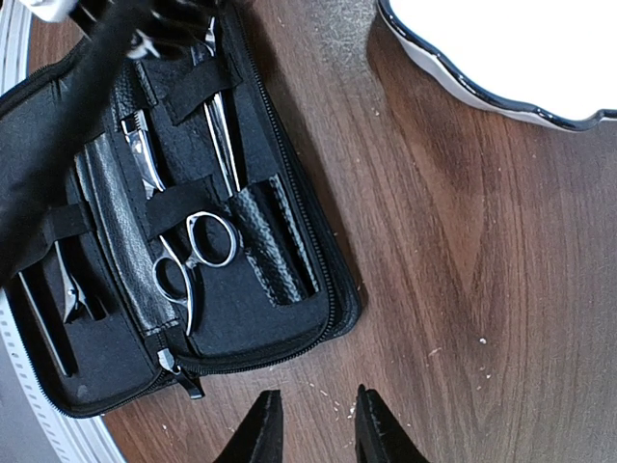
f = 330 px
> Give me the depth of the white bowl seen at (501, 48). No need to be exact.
3 in
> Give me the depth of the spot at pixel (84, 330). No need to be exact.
6 in
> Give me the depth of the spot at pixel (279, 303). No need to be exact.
6 in
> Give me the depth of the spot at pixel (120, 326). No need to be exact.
6 in
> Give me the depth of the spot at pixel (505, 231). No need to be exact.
5 in
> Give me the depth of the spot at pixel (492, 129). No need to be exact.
5 in
